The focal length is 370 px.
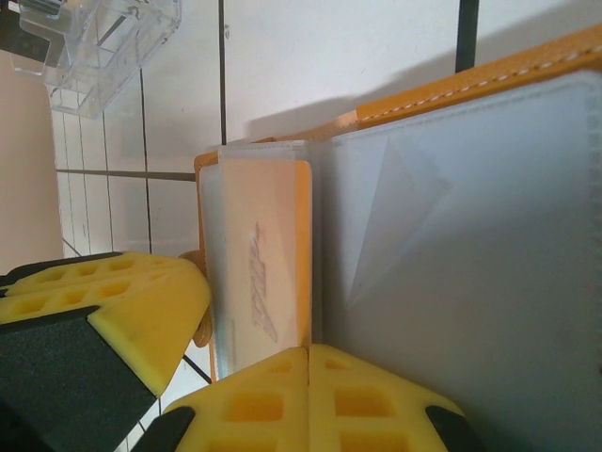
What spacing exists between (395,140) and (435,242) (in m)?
0.020

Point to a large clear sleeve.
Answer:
[470, 265]

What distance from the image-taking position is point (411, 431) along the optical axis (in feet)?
0.185

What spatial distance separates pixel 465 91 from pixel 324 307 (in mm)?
54

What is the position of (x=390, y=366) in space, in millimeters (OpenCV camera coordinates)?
(18, 28, 76)

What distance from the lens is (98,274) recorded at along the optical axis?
13.1 cm

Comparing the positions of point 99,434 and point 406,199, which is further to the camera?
point 99,434

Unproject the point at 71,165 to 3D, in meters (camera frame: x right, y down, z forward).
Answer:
(-0.266, -0.075, 0.429)

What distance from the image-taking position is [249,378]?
0.242ft

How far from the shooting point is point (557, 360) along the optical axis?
57mm

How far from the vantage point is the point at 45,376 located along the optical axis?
102 mm

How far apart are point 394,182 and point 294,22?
0.071 meters

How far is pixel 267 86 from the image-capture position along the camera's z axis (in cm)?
12.4

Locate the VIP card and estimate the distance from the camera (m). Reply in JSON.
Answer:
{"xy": [259, 255], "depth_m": 0.099}

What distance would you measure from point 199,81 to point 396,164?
0.407ft

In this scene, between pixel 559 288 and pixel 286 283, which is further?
pixel 286 283

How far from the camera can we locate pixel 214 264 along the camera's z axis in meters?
0.128

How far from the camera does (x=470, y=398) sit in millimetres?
65

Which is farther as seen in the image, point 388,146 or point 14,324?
point 14,324
